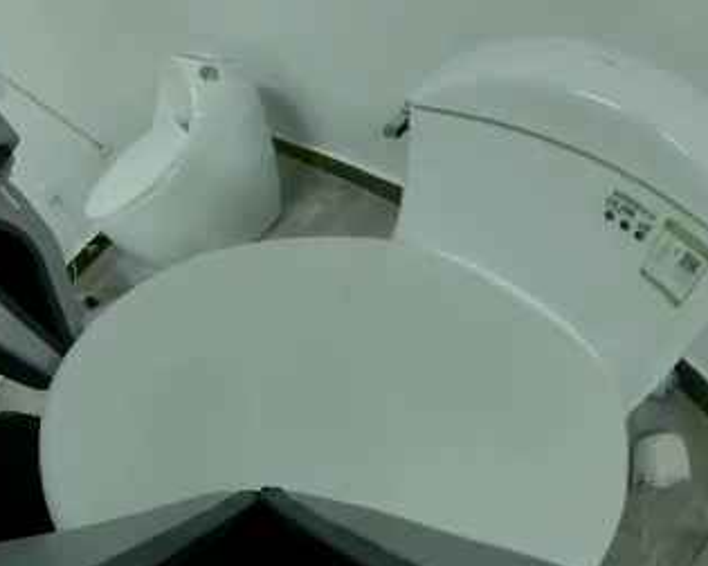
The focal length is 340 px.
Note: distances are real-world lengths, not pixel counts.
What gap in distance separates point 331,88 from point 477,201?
0.74 meters

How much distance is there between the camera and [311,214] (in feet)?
4.03

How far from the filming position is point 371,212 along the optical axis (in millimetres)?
1173

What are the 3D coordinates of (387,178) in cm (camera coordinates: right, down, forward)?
(11.2, -32.9, 109.1)

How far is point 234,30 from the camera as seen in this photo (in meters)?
0.98

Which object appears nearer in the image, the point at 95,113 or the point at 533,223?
the point at 533,223

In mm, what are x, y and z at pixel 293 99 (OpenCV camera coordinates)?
(-184, -641, 1119)

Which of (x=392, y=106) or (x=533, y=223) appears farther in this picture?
(x=392, y=106)

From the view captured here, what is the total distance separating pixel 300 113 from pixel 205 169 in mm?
466

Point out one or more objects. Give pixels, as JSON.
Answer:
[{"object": "lid", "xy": [329, 400]}]

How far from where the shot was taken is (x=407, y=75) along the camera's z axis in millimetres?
739

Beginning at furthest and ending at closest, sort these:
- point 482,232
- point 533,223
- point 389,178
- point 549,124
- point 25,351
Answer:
point 389,178 → point 482,232 → point 533,223 → point 549,124 → point 25,351

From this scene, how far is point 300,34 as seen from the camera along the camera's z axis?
2.769 ft

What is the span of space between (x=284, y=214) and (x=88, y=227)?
1.06 meters

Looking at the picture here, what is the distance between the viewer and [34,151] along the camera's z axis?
1.04m

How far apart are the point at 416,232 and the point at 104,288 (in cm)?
144.5

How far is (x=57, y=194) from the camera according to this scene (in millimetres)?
1190

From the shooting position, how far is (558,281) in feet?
1.27
